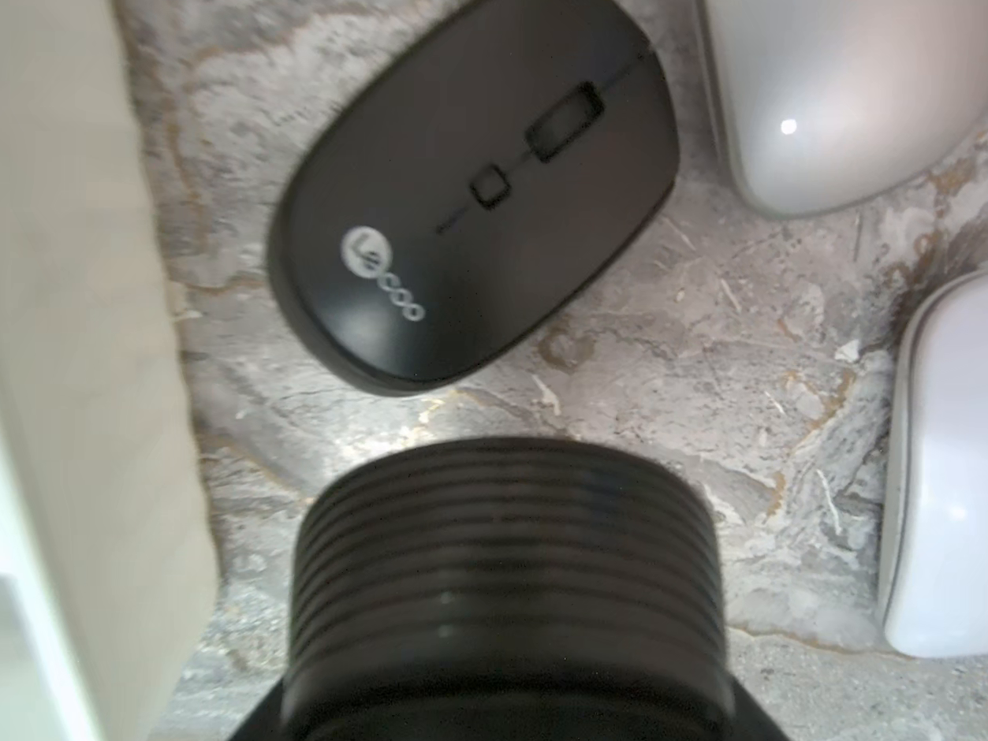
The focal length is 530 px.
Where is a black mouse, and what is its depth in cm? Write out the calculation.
Position in the image: (490, 172)
Edges: (301, 338), (646, 37)
Span in the image = √((646 − 301)² + (338 − 37)²) = 458 px
True span ≈ 9.1 cm
Distance from the camera = focal length × true span ÷ span in the image = 530 × 9.1 ÷ 458 = 10.5 cm
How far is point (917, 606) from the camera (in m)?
0.144
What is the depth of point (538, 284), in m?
0.114
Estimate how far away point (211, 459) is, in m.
0.156
